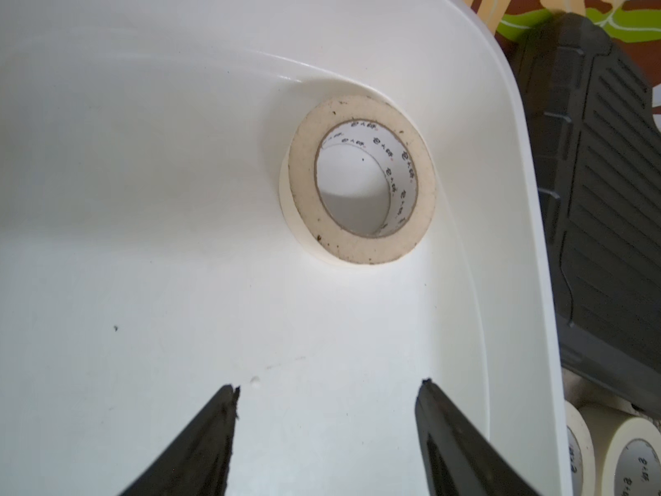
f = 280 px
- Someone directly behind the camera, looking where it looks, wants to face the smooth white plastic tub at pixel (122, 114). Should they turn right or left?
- left
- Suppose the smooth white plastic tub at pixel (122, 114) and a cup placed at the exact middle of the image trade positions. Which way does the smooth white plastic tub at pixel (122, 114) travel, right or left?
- right
